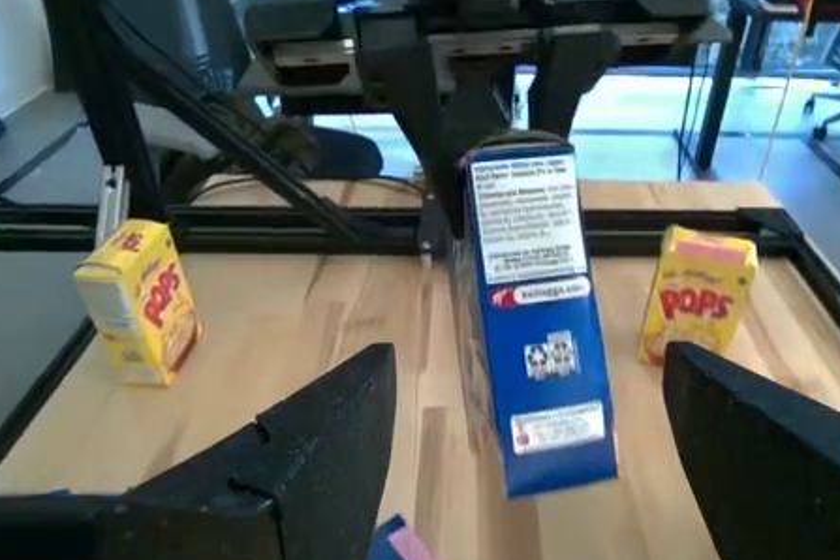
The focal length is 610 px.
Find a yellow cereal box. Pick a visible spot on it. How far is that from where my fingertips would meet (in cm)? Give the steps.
Where the fingertips would meet: at (539, 366), depth ≈ 10.9 cm
Yellow cereal box: at (132, 282), depth ≈ 46.6 cm
Forward = object depth - fingertip depth = 46.6 - 10.9 = 35.7 cm
Right of the fingertips ≈ -27.8 cm
Down from the fingertips ≈ -0.3 cm
Total distance = √(forward² + right² + down²) = √(35.7² + (-27.8)² + (-0.3)²) = 45.2 cm
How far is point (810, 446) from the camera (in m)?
0.066
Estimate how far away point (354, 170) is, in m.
1.391
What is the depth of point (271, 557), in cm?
5.9
